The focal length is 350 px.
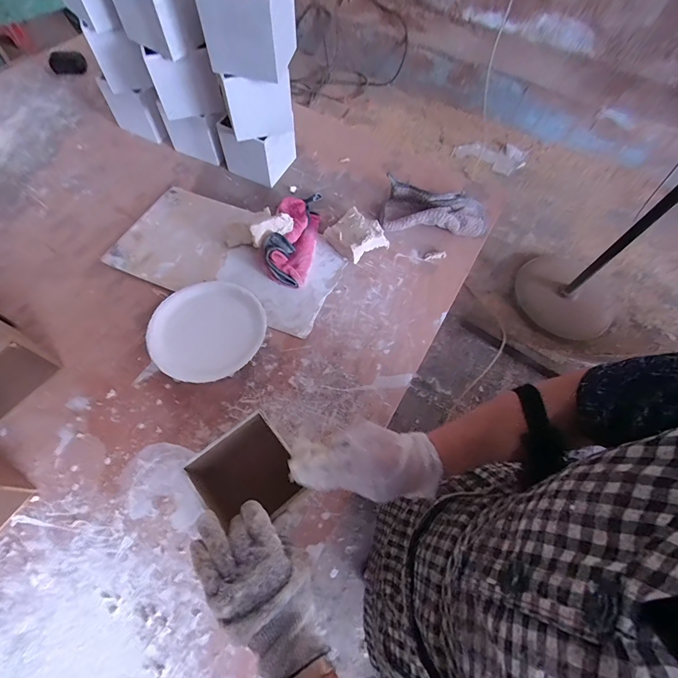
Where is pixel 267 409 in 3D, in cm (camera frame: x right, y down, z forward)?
(-11.0, 10.9, 54.7)

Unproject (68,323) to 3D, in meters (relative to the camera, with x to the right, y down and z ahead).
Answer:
(-0.449, -0.026, 0.589)

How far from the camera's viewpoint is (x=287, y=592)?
1.072 ft

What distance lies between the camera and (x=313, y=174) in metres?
0.798

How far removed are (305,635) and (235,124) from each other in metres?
0.757

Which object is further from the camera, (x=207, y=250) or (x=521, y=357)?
(x=521, y=357)

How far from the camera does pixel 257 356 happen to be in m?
0.587

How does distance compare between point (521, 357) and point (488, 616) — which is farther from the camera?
point (521, 357)

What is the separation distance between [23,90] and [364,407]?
113.4cm

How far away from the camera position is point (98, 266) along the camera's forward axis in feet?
2.114

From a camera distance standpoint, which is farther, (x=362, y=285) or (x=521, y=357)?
(x=521, y=357)

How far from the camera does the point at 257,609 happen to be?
12.52 inches

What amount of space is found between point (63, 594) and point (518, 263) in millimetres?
1716

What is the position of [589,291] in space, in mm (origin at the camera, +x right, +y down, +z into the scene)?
(1029, -195, 1460)

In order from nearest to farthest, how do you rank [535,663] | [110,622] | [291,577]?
[535,663] < [291,577] < [110,622]

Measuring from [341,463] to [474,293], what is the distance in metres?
1.270

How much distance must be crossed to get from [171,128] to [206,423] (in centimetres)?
63.6

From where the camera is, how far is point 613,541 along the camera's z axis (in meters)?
0.198

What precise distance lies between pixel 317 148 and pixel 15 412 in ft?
2.466

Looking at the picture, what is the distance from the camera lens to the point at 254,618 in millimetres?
314

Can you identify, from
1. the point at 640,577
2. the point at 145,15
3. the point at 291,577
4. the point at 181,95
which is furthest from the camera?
the point at 181,95

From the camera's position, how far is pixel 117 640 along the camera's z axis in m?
0.413

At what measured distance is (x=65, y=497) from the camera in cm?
47.8
